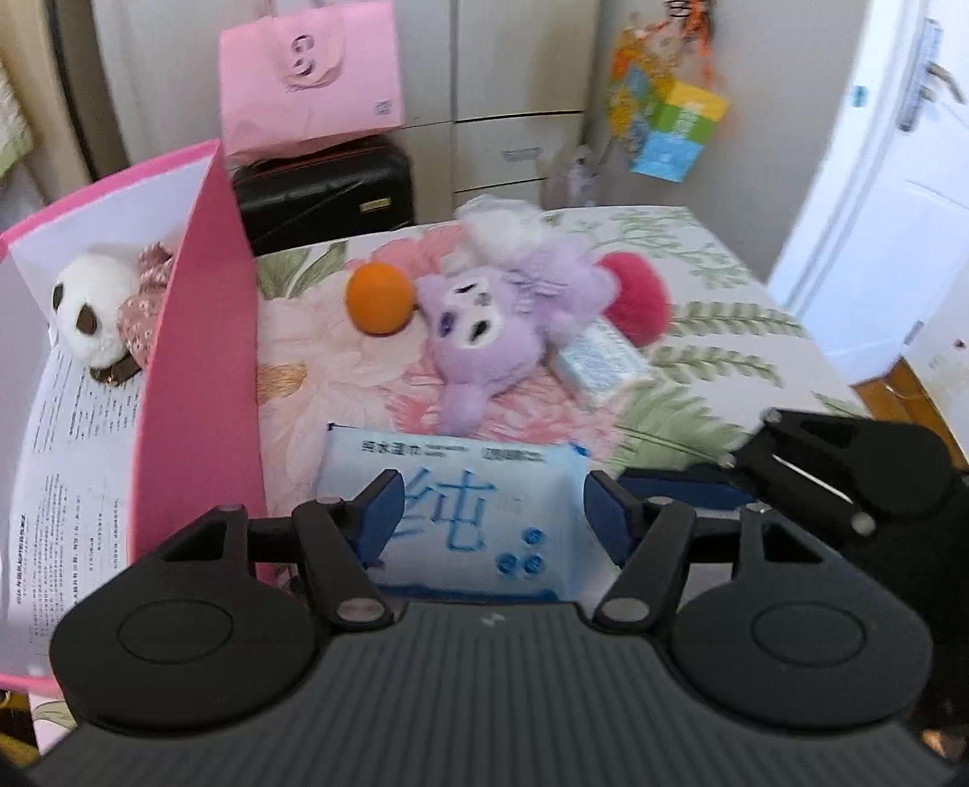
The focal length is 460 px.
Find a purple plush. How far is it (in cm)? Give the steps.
Location: (486, 345)
Edges: (433, 357), (542, 340)
Size in the image = √((542 - 433)² + (357 - 340)²) = 110 px
Actual size ≈ 5.6 cm
Depth = focal length · actual size / size in the image = 460 · 5.6 / 110 = 23.4 cm
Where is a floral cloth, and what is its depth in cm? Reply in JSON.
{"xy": [731, 356], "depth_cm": 27.3}
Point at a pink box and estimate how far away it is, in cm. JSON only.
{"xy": [197, 438], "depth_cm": 13.2}
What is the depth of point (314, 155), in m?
0.710
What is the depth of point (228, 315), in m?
0.202
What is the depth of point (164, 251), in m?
0.209
